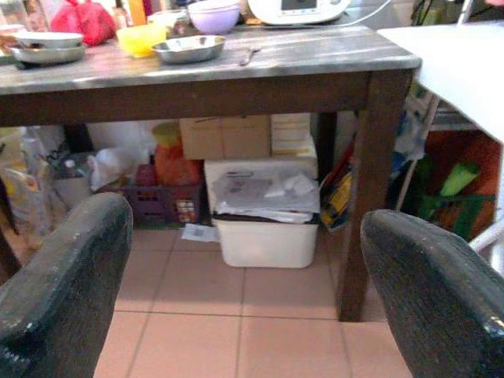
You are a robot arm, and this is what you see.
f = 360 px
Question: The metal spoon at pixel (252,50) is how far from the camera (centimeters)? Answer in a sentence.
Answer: From the lens, the metal spoon at pixel (252,50) is about 72.6 centimeters away.

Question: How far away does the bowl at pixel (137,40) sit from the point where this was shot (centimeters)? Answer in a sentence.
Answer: From where the picture was taken, the bowl at pixel (137,40) is about 75.2 centimeters away.

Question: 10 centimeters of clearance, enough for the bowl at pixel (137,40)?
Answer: yep

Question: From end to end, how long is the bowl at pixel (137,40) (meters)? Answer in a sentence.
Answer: The true length of the bowl at pixel (137,40), not its pixel size, is 0.104 meters.

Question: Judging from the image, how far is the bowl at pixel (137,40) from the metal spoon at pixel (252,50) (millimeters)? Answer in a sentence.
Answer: A string stretched from the bowl at pixel (137,40) to the metal spoon at pixel (252,50) would measure 245 millimeters.

